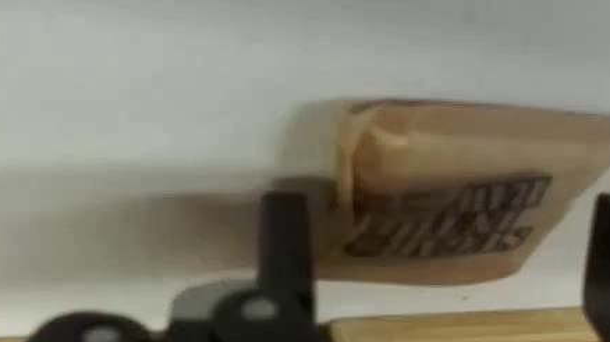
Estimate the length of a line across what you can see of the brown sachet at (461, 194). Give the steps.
Physical size ≈ 4.9 cm
Edge pixels: (306, 185), (575, 201)
Apparent size = √((575 − 306)² + (201 − 185)²) = 269 px
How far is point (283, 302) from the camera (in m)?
0.129
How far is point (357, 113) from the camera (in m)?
0.158
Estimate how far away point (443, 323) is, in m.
0.221
